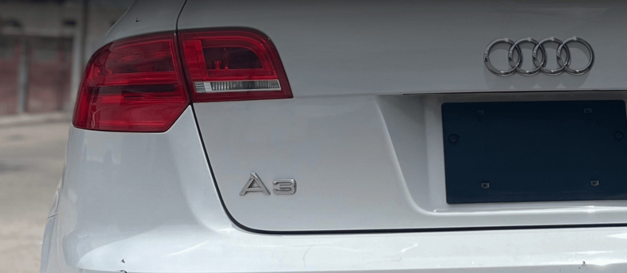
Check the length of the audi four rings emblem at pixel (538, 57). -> A ruler laid along the audi four rings emblem at pixel (538, 57) would read about 18 cm.
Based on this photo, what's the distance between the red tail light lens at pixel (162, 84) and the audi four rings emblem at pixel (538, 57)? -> As the crow flies, the red tail light lens at pixel (162, 84) to the audi four rings emblem at pixel (538, 57) is 61 cm.
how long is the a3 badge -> In real life, the a3 badge is about 8 cm long.
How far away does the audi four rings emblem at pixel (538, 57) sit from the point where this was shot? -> The range from the camera to the audi four rings emblem at pixel (538, 57) is 134 cm.
